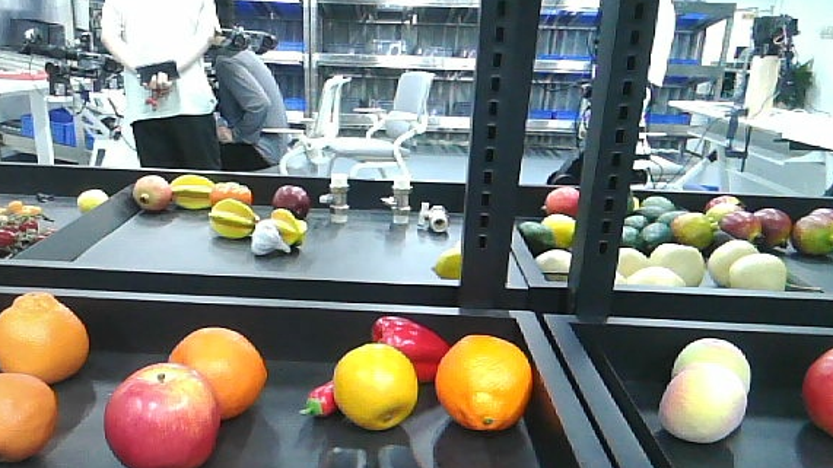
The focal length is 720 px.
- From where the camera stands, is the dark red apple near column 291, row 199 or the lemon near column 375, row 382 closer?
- The lemon.
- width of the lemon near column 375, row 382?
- ~8.2 centimeters.
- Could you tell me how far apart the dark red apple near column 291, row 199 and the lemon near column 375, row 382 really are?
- ~86.2 centimeters.
